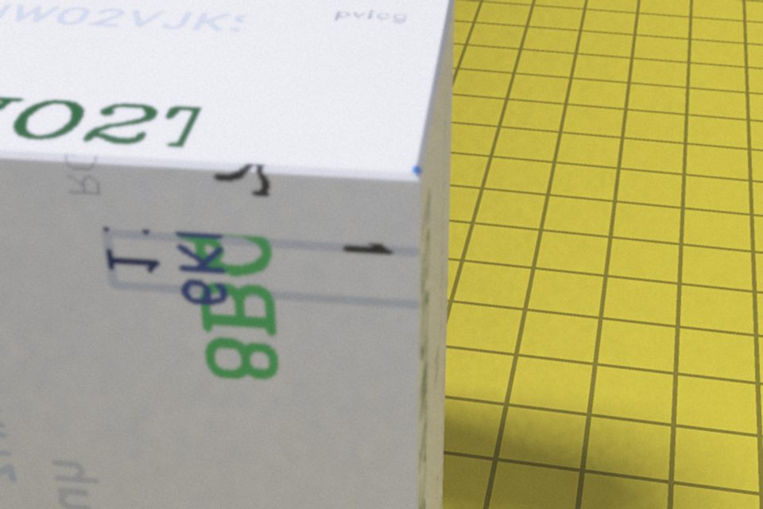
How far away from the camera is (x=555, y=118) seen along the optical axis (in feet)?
2.049

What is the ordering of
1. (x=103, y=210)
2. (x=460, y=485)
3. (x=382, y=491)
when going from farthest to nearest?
1. (x=460, y=485)
2. (x=382, y=491)
3. (x=103, y=210)

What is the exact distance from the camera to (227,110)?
19.3 centimetres

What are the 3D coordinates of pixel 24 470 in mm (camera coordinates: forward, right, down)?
(215, -56, 34)

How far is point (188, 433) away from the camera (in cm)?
20.7

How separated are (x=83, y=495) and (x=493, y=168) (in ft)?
1.278

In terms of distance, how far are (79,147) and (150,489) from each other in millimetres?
59

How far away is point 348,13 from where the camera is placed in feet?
0.723

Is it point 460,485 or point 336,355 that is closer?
point 336,355

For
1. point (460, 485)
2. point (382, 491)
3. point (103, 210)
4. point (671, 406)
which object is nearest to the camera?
point (103, 210)

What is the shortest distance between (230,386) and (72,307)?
2.5 centimetres

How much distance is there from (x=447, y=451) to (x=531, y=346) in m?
0.063

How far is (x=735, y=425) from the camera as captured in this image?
0.449 meters

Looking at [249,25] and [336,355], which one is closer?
[336,355]

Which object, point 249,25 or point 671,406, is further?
point 671,406

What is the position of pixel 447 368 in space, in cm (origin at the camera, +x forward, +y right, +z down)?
(47.4, 2.2, 3.9)

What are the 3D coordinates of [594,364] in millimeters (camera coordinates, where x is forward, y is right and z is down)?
(476, 73, 38)

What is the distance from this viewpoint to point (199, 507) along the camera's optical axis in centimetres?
21.5

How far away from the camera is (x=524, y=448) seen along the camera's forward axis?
0.440 m

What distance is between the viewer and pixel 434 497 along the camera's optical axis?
0.258 meters

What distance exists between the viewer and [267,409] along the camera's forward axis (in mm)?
203

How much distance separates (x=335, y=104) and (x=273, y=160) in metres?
0.017

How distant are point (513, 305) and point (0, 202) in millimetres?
333
